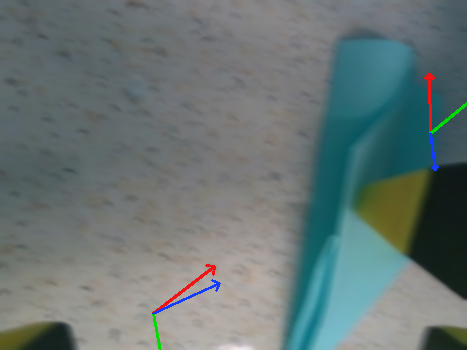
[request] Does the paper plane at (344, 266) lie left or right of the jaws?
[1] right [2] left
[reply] 1
